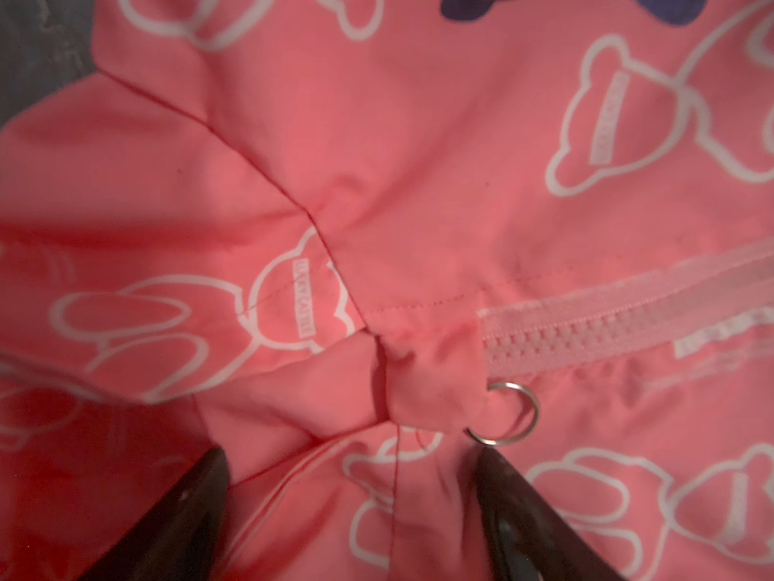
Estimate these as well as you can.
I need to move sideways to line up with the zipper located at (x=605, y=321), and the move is 0.063 metres to the right.
